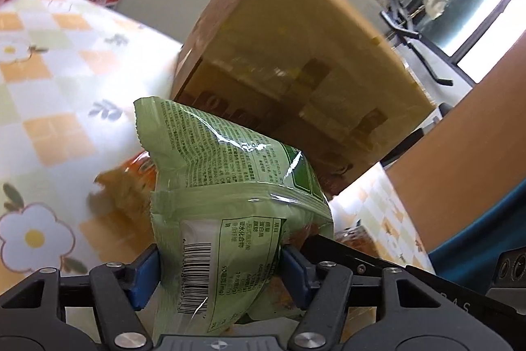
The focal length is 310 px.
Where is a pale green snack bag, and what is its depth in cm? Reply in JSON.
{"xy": [226, 184], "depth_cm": 12.3}
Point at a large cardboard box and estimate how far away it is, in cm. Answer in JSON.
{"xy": [307, 66], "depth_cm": 27.9}
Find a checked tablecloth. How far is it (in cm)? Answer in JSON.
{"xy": [22, 99], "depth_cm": 20.9}
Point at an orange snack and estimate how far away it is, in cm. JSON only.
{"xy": [128, 188], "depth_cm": 19.0}
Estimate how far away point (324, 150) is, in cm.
35.5
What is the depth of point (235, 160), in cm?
12.7
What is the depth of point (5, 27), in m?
0.25
